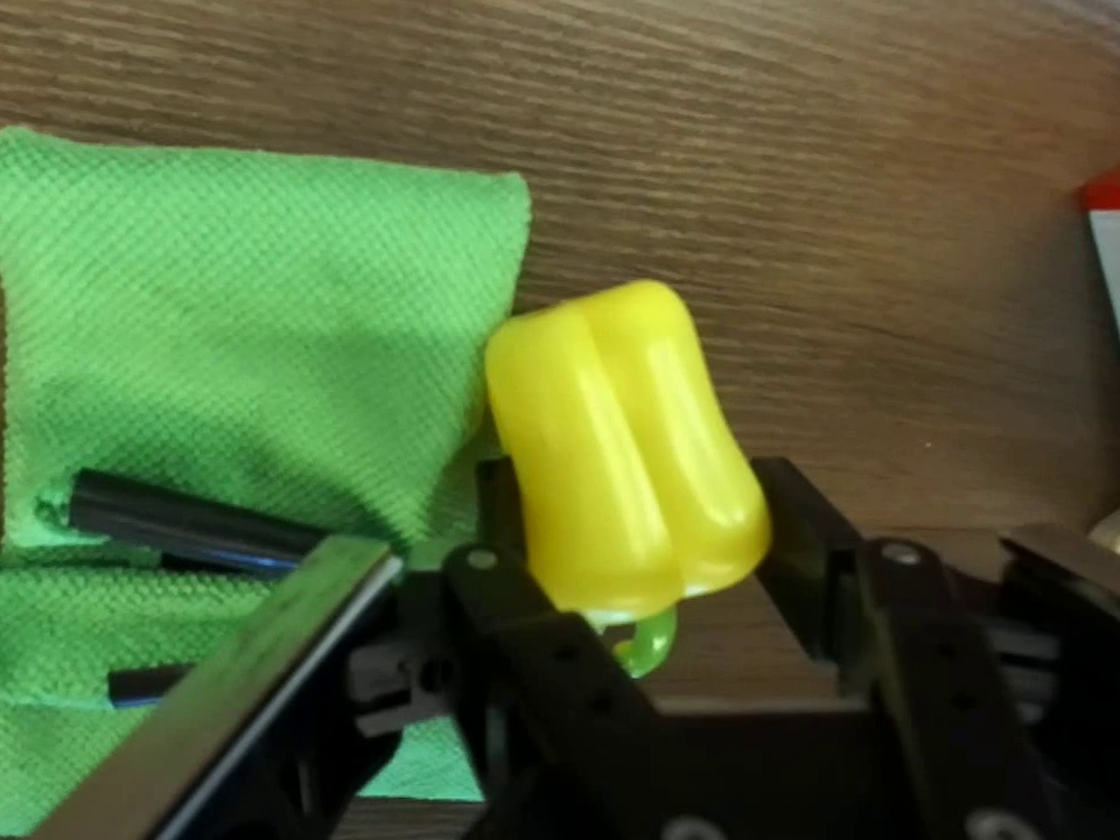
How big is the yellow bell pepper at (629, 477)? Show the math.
Actual size: about 5.9 cm
Endpoints: (572, 300), (671, 608)
Size in the image = sqrt((671 - 572)^2 + (608 - 300)^2) = 324 px
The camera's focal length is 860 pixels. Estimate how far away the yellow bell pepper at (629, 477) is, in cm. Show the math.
Distance from the camera = focal length * actual size / size in the image = 860 * 5.9 / 324 = 15.7 cm
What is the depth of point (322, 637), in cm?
10.4
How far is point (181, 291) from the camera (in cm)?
15.8
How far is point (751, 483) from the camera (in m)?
0.153
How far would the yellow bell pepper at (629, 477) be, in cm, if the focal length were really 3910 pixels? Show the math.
Distance from the camera = focal length * actual size / size in the image = 3910 * 5.9 / 324 = 71.2 cm
